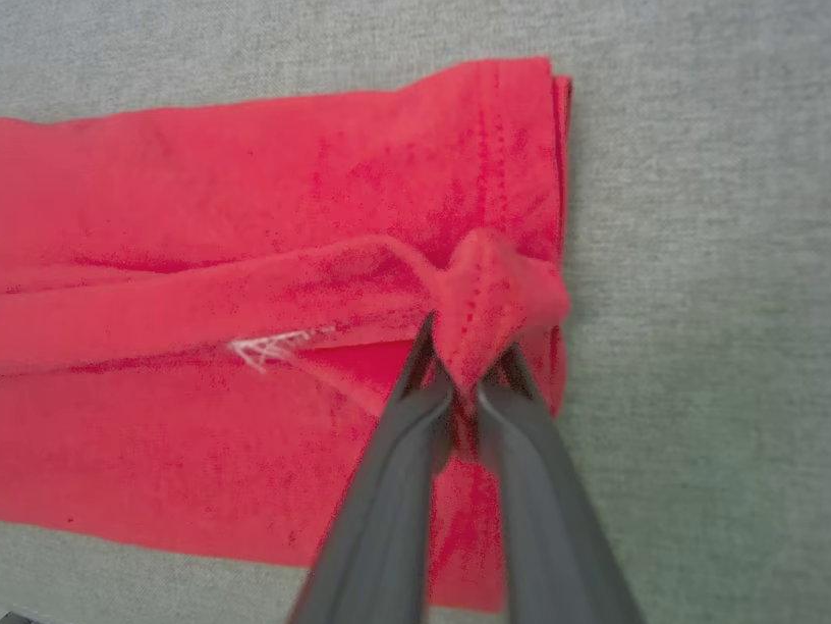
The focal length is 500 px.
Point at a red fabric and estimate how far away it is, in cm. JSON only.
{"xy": [51, 261], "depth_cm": 15.7}
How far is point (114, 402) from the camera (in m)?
0.15
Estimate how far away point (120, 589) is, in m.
0.15
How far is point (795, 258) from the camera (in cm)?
10.6
